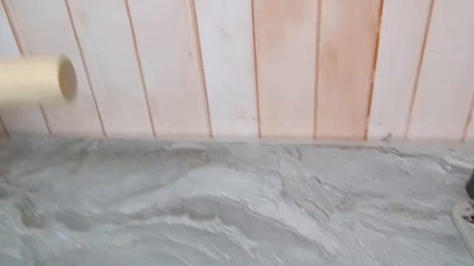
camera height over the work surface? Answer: It's 32.9cm up.
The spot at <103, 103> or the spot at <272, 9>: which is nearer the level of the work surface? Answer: It's the spot at <103, 103>.
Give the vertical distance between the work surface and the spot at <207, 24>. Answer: It's 12.9cm up.
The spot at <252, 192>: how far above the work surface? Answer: It's 0.0cm up.
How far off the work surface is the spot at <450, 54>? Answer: It's 10.0cm up.
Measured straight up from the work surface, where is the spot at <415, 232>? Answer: Its height is 0.0cm.
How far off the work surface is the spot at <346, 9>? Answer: It's 14.4cm up.
